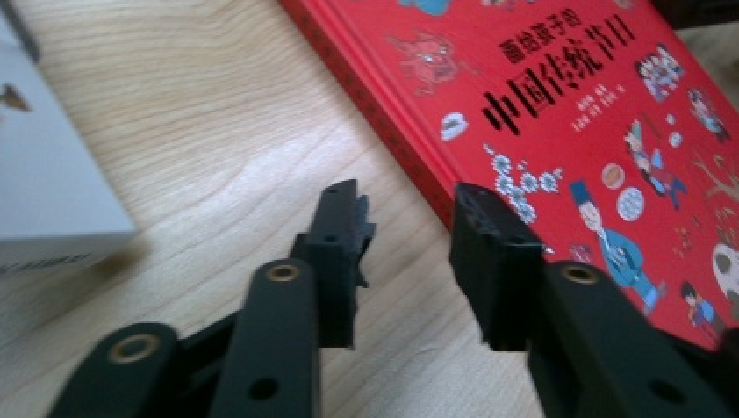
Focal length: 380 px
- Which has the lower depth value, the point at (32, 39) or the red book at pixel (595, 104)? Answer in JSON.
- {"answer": "point at (32, 39)"}
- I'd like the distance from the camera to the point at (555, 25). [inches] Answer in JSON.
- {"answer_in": 6.2}
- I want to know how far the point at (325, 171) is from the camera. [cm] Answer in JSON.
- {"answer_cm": 11.5}
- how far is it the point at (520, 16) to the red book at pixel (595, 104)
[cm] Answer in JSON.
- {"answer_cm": 4.6}
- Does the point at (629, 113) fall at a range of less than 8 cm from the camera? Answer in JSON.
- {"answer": false}
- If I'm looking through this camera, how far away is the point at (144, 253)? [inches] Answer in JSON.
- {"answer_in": 3.6}
